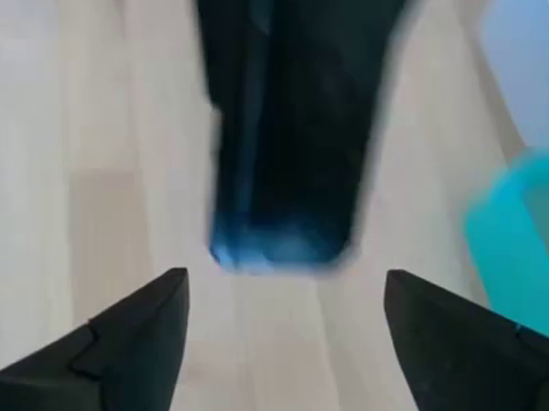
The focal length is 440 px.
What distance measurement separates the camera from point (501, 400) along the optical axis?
0.066m

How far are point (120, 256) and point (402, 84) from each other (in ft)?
0.708

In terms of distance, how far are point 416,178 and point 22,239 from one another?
0.244 metres

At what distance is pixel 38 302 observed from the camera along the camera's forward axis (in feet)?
0.786

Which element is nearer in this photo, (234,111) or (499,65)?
(234,111)

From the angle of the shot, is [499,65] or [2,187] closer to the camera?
[2,187]

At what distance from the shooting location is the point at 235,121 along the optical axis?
0.080 metres

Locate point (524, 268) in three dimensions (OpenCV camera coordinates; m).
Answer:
(0.126, 0.032, 0.227)

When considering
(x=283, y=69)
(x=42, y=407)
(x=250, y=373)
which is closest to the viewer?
(x=42, y=407)

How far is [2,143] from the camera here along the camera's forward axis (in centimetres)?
26.2

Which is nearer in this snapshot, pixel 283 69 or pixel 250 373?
pixel 283 69

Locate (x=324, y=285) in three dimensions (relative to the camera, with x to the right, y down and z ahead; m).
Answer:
(0.029, 0.047, 0.261)

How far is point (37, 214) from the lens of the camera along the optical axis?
253 mm

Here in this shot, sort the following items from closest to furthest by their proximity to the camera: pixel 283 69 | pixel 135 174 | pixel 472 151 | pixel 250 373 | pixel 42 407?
pixel 42 407 → pixel 283 69 → pixel 250 373 → pixel 135 174 → pixel 472 151

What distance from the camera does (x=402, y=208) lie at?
11.01 inches

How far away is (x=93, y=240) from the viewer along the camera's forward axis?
0.828ft

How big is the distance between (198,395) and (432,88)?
24.7 cm

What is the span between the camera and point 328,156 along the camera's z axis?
8.3 centimetres

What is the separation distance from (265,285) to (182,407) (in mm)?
81

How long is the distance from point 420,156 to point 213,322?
0.168 metres

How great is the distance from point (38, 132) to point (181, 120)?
89 millimetres

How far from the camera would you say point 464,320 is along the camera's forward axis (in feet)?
0.256

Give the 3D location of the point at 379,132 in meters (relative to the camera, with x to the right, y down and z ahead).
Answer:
(0.068, -0.048, 0.292)
